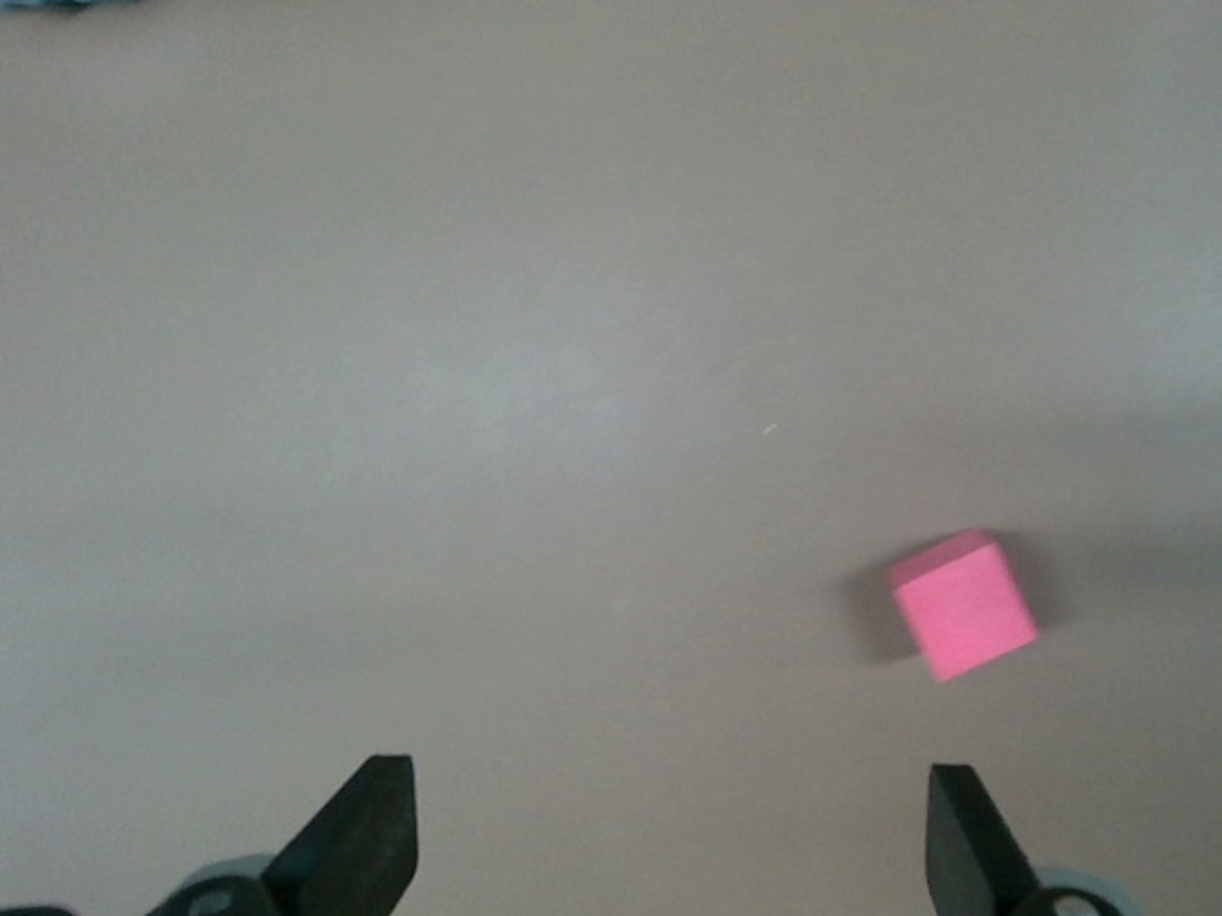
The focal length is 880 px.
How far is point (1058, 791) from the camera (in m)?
0.55
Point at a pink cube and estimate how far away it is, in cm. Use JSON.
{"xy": [962, 606], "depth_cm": 48.3}
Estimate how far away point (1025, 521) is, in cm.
53.3
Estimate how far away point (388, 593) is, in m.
0.58
